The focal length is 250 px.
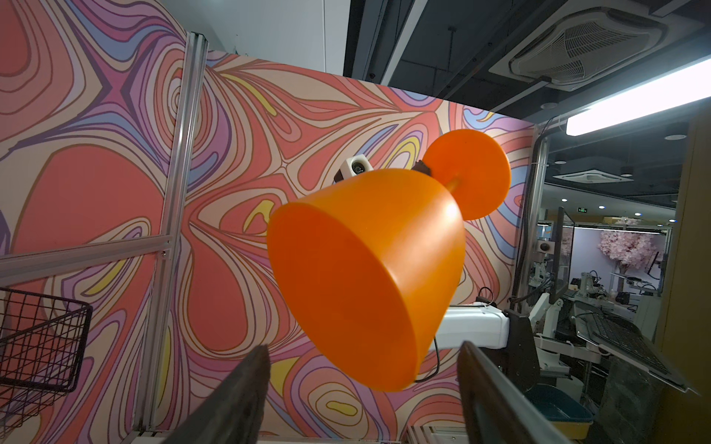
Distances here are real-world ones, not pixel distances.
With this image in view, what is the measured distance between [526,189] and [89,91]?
1064 mm

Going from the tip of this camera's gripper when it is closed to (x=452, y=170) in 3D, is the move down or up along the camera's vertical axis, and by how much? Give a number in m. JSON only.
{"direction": "up", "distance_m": 0.089}

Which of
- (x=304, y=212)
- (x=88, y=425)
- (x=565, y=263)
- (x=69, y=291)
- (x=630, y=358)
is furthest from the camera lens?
(x=565, y=263)

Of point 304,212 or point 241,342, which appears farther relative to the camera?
point 241,342

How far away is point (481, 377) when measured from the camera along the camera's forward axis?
76 millimetres

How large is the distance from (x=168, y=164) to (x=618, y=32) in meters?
2.80

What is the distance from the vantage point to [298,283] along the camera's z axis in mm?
115

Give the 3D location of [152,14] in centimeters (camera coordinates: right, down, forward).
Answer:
(-43.8, -40.6, 52.8)

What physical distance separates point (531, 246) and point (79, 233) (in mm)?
1079

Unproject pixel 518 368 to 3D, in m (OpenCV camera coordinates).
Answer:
(0.248, 0.217, 0.384)

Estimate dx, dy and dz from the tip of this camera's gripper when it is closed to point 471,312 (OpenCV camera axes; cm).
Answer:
(18.0, 8.8, 29.5)

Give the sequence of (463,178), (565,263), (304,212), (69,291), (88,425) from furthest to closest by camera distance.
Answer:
(565,263) > (88,425) > (69,291) > (463,178) > (304,212)

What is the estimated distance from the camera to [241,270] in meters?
0.68

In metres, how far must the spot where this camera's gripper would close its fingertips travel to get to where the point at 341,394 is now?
0.77

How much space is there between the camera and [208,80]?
66.6 cm

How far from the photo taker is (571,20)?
1744 mm

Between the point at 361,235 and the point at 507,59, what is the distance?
9.458 feet

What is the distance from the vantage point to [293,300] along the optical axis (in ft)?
0.41

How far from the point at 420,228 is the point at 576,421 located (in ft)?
3.87

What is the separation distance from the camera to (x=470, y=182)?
0.678ft

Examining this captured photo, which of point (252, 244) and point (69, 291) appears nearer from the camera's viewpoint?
point (69, 291)

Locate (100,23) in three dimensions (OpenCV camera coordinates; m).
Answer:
(-0.443, -0.315, 0.428)

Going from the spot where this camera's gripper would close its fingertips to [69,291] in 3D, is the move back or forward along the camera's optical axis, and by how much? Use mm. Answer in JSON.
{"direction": "forward", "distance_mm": 339}

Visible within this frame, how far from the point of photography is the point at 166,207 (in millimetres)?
635

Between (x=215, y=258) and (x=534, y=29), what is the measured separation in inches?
100.71

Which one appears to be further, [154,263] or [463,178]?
[154,263]

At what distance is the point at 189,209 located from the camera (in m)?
0.67
